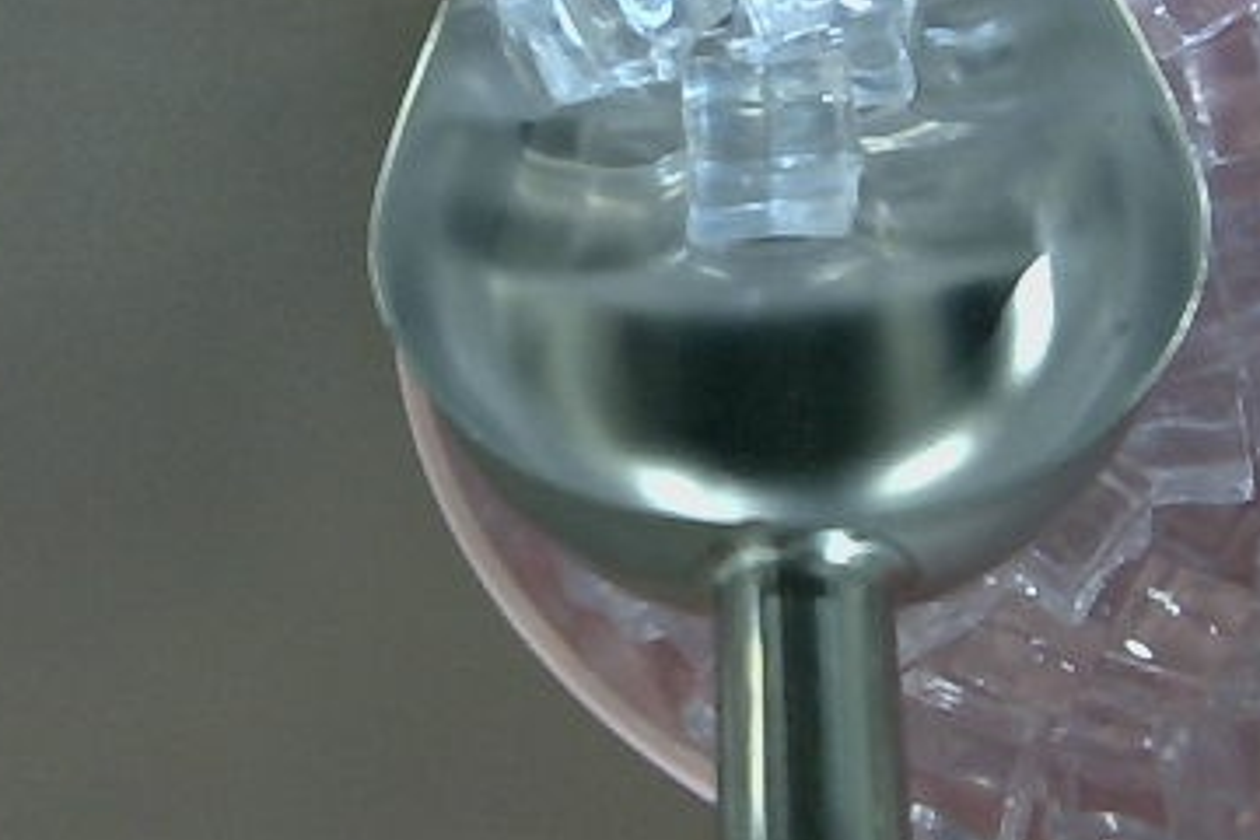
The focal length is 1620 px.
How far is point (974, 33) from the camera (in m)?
0.173
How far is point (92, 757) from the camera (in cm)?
28.9
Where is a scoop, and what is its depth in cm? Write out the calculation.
Position in the image: (789, 435)
Opposite edges: (575, 549), (1201, 260)
Apparent span = √((1201 - 575)² + (549 - 260)²) = 689 px
True span ≈ 6.9 cm
Depth = focal length · true span / apparent span = 1620 · 6.9 / 689 = 16.2 cm
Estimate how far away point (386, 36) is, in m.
0.380
